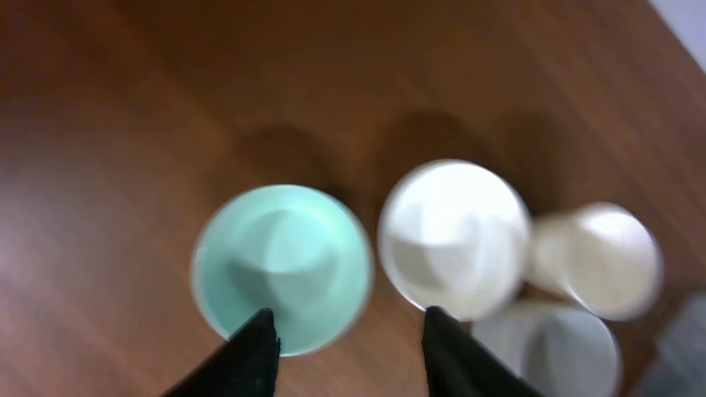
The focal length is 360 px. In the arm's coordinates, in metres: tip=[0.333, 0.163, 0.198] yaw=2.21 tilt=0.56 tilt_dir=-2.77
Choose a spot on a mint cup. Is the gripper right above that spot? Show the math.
Mint cup: pixel (282, 258)
Going straight down, the gripper lands at: (312, 258)
Error right in the image ≈ -0.025 m
Error up in the image ≈ 0.000 m
Image right, in the arm's axes = (cos(yaw), sin(yaw)) = (cos(2.21), sin(2.21)) = (-0.597, 0.803)
Image up, in the arm's axes = (-sin(yaw), cos(yaw)) = (-0.803, -0.597)
Move = error right * image right + error up * image up = -0.025 * (-0.597, 0.803) + 0.000 * (-0.803, -0.597) = (0.015, -0.020) m
Goal = tip + move = (0.333, 0.163) + (0.015, -0.020) = (0.348, 0.143) m
Distance to move = sqrt(0.015^2 + (-0.020)^2) = 0.025 m
Lined up (within 0.02 m)? 0.025 >= 0.02, so no
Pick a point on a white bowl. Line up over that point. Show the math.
White bowl: pixel (455, 218)
Going straight down, the gripper lands at: (312, 258)
Error right in the image ≈ 0.127 m
Error up in the image ≈ 0.034 m
Image right, in the arm's axes = (cos(yaw), sin(yaw)) = (cos(2.21), sin(2.21)) = (-0.597, 0.803)
Image up, in the arm's axes = (-sin(yaw), cos(yaw)) = (-0.803, -0.597)
Move = error right * image right + error up * image up = 0.127 * (-0.597, 0.803) + 0.034 * (-0.803, -0.597) = (-0.103, 0.082) m
Goal = tip + move = (0.333, 0.163) + (-0.103, 0.082) = (0.230, 0.245) m
Distance to move = sqrt((-0.103)^2 + 0.082^2) = 0.132 m
Lined up already (within 0.02 m)? 0.132 >= 0.02, so no
